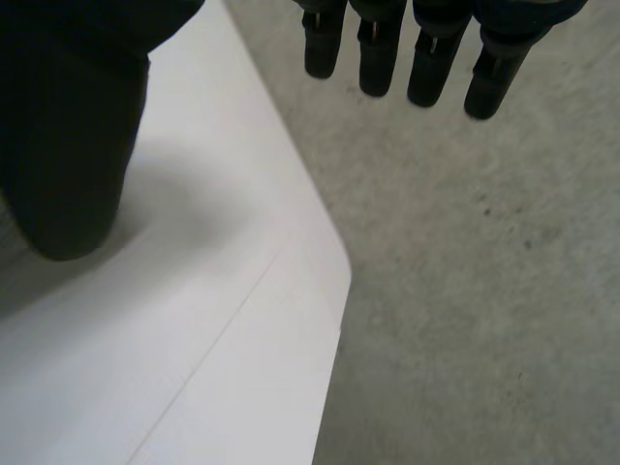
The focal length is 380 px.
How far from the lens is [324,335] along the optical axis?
38.7 cm

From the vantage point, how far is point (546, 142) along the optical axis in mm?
483

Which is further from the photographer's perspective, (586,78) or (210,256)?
(586,78)

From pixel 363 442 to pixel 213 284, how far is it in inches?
24.60

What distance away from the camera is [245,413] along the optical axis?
23.1 centimetres

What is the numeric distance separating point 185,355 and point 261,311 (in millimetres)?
92

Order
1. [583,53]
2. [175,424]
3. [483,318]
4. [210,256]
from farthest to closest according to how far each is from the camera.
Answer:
[483,318] > [583,53] > [210,256] > [175,424]

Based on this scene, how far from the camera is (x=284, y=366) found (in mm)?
293

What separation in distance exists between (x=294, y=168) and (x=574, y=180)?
14.42 inches

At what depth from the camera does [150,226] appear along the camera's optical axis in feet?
0.713

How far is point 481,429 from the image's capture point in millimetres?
655

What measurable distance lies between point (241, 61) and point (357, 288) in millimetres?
372

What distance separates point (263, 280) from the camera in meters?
0.314

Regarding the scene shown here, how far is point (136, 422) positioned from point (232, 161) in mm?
232

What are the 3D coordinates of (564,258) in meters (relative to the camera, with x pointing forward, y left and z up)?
(0.527, -0.359, -0.040)

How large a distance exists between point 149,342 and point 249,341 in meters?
0.088

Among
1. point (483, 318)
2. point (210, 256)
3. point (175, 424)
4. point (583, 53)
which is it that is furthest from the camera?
point (483, 318)

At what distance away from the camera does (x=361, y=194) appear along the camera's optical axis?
55.8 centimetres

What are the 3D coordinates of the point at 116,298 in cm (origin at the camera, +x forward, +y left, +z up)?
(17.9, 9.0, -3.3)

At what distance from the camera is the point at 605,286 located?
0.528m

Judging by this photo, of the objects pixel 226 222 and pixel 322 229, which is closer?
pixel 226 222

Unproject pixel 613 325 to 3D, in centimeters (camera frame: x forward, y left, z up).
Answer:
(54.4, -44.2, -13.9)

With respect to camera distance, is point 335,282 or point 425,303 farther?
point 425,303
